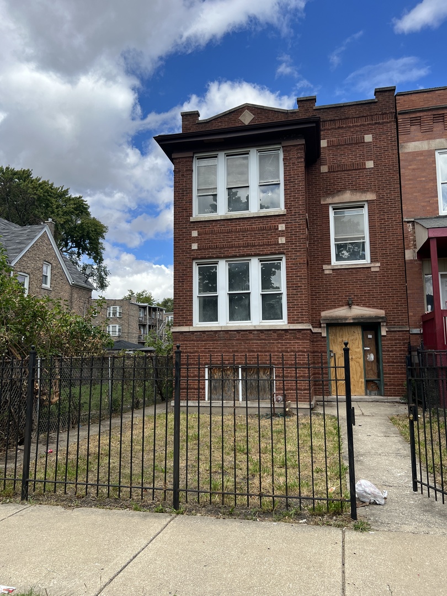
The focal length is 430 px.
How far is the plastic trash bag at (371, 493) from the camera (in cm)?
489.5
